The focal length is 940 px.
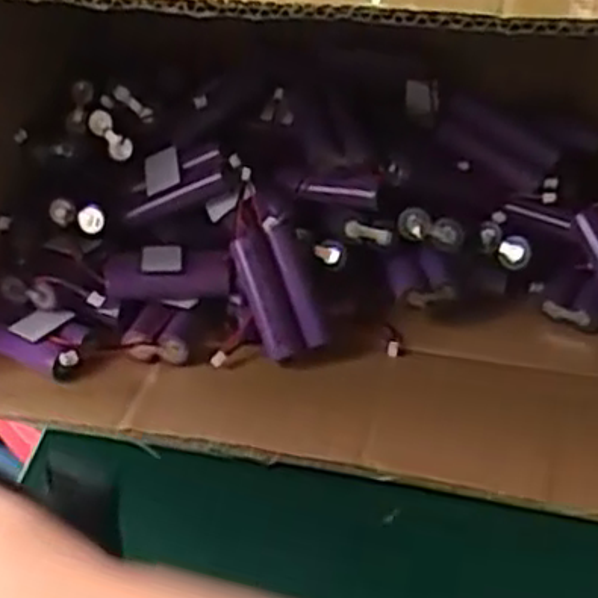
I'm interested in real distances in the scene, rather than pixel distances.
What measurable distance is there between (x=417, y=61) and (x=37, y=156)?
0.760 ft

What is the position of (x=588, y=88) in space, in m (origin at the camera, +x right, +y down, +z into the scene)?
(0.163, -0.119, 0.533)

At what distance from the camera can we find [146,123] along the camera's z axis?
1.752ft

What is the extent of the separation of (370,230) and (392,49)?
127 millimetres

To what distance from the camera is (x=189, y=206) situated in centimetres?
52.2

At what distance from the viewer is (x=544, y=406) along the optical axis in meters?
0.48

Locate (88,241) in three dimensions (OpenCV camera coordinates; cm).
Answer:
(-11.7, -3.2, 51.9)

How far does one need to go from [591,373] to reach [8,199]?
0.33m

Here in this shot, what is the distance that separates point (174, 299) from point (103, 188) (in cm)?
8.0

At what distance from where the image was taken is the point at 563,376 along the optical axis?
0.49m

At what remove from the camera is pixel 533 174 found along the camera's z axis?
53.4cm

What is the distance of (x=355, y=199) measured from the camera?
0.52 meters

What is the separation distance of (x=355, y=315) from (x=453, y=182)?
0.309ft

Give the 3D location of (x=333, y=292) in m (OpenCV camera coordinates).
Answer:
(0.019, -0.004, 0.510)

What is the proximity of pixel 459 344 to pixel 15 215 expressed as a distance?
25.7 cm

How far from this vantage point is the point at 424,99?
59.1 centimetres

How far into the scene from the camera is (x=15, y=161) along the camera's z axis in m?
0.52

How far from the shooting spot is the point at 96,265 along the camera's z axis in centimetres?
50.1
